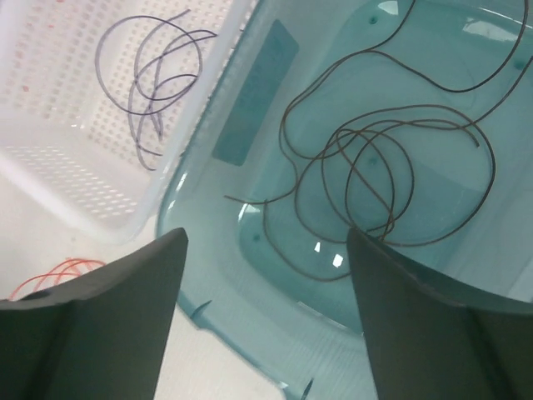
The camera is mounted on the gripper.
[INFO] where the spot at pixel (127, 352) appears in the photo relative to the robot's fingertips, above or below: below
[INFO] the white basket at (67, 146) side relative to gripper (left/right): left
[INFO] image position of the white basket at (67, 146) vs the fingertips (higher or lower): higher
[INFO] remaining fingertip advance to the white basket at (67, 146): 22.2 centimetres
